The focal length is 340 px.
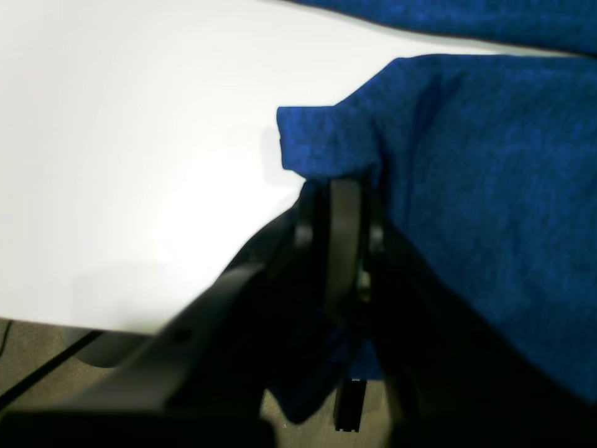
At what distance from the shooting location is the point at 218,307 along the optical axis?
70 millimetres

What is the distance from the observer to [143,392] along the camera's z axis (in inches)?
2.06

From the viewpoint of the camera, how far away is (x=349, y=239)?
9.4 cm

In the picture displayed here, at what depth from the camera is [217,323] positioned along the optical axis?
0.215ft
